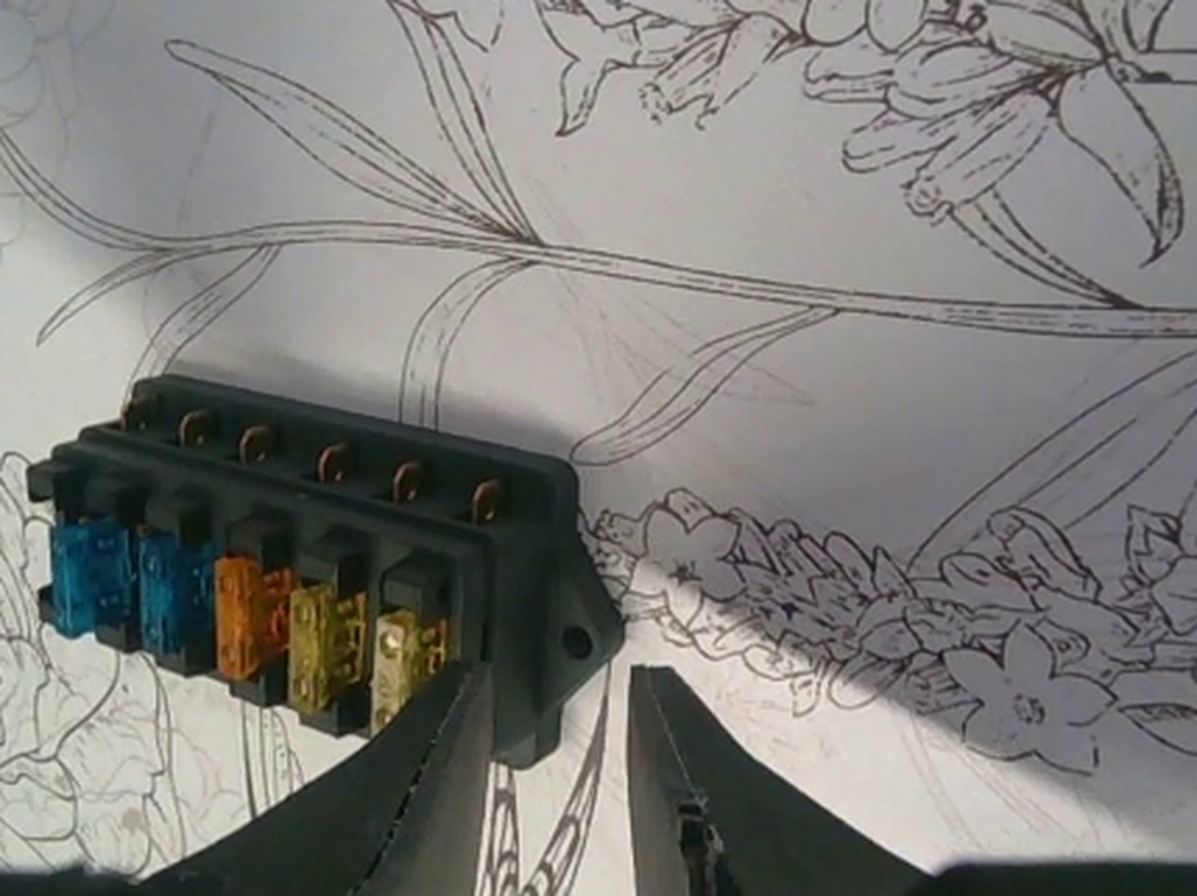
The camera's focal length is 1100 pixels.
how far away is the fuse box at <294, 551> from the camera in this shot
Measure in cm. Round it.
The depth is 18 cm.
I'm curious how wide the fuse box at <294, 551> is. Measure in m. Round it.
0.05 m
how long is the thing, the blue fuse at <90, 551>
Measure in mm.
close to 19 mm
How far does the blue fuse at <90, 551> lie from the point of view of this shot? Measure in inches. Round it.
Roughly 7 in.
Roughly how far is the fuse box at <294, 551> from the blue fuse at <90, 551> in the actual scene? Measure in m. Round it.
It comes to 0.04 m.
